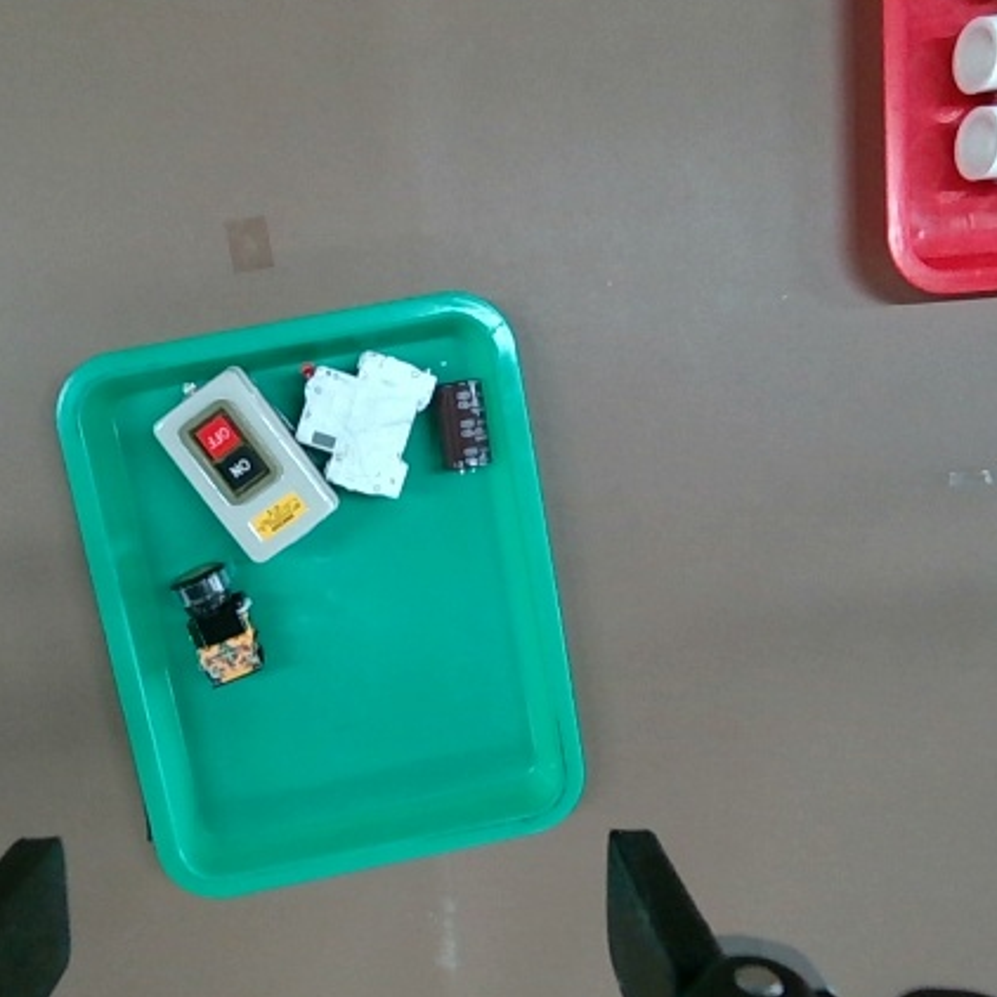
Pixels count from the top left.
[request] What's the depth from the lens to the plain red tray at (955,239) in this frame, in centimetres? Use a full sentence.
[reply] Relative to the camera, the plain red tray at (955,239) sits at a depth of 56.1 centimetres.
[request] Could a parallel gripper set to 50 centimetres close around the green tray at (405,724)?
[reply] yes
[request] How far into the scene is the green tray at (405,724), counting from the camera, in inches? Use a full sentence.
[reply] From the lens, the green tray at (405,724) is about 22.6 inches away.
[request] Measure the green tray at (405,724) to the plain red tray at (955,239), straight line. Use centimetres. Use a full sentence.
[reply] The actual distance between the green tray at (405,724) and the plain red tray at (955,239) is close to 45.4 centimetres.
